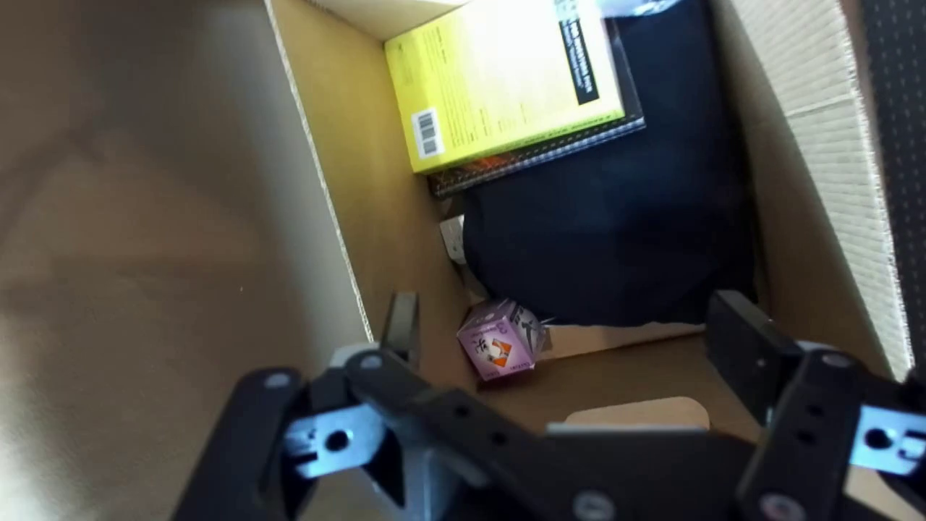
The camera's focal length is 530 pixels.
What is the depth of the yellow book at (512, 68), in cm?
50.6
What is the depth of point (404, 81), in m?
0.54
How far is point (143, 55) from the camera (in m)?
0.30
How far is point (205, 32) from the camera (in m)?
0.34
